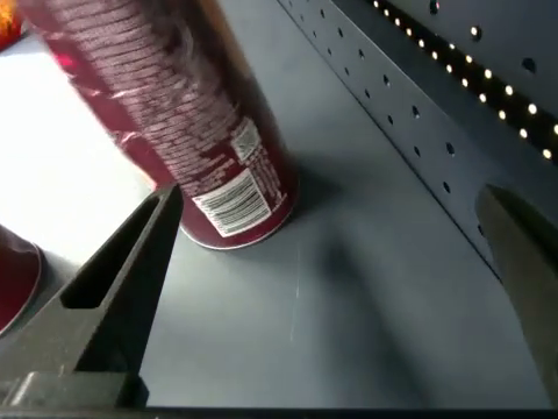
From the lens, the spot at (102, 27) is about 4 inches away.
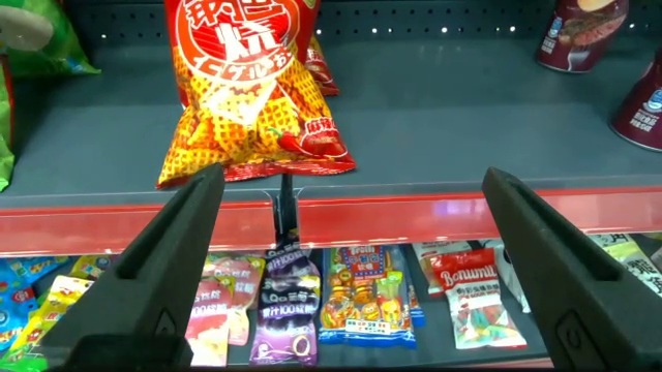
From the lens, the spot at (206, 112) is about 9 inches away.
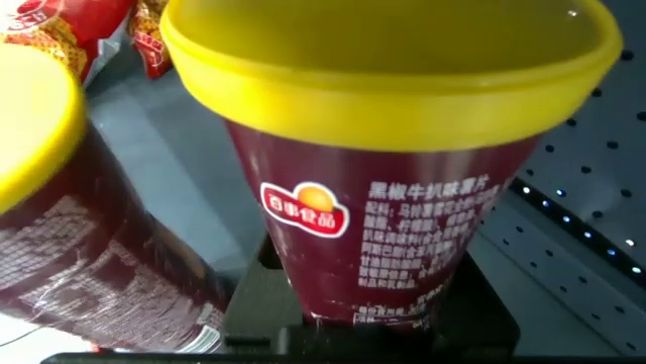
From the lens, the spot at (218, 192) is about 12 inches away.
